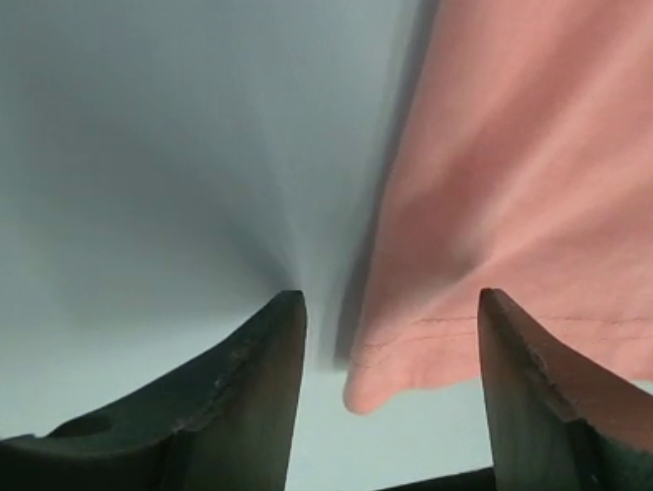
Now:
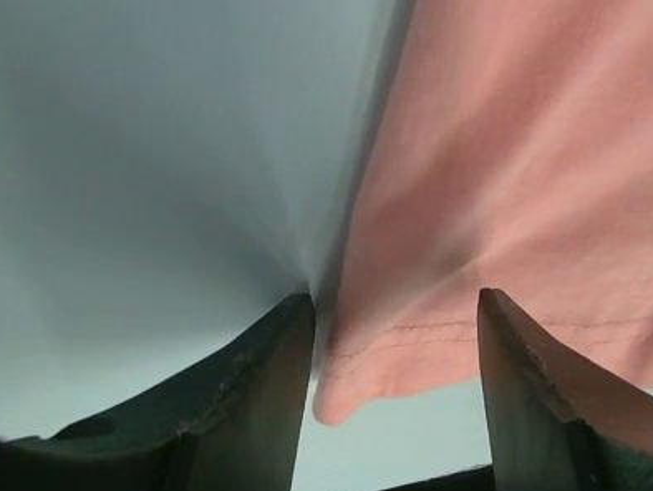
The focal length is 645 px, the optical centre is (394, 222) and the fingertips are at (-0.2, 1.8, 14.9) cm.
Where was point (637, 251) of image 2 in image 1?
out of view
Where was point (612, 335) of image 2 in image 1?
[640, 332]
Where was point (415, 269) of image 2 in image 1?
[439, 263]
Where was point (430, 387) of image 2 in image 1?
[458, 379]
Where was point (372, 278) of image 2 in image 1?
[398, 271]
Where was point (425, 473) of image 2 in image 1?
[456, 466]
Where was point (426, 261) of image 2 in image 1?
[450, 255]
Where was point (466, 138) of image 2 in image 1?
[488, 135]
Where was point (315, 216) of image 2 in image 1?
[345, 207]
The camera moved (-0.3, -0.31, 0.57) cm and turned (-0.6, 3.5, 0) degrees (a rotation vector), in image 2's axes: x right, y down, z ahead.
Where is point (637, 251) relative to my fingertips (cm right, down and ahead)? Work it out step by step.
Same point in image 1: out of view, so can't triangulate
Depth by eye ≈ 16.8 cm
Right of the camera = (x - centre x) · depth / focal length = (637 - 394) · 16.8 / 645 = 6.3 cm
Down from the camera = (y - centre y) · depth / focal length = (251 - 222) · 16.8 / 645 = 0.8 cm
From the fingertips = (right, down, depth) - fingertips = (6.3, 0.8, 16.8) - (-0.2, 1.8, 14.9) = (6.5, -1.0, 1.9) cm
Between the fingers? no
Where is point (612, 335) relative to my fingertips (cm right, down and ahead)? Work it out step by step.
Same point in image 1: (640, 332)
Lens distortion: small
Corrected for the turn = (640, 332) rotated by (0.6, -3.5, 0) degrees = (595, 323)
Shift in x = 595 - 612 = -17 px
Pixels from centre = 595 - 394 = 201 px
Depth = (focal length · move right - pixels from centre · move ahead) / shift = (645 · (-0.3) - 201 · 0.57) / (-17) = (-193.5 - 114.57) / (-17) = -308.07 / (-17) = 18.1 cm
Right of the camera = (x - centre x) · depth / focal length = (612 - 394) · 18.1 / 645 = 6.1 cm
Down from the camera = (y - centre y) · depth / focal length = (335 - 222) · 18.1 / 645 = 3.2 cm
From the fingertips = (right, down, depth) - fingertips = (6.1, 3.2, 18.1) - (-0.2, 1.8, 14.9) = (6.3, 1.4, 3.2) cm
Between the fingers? no
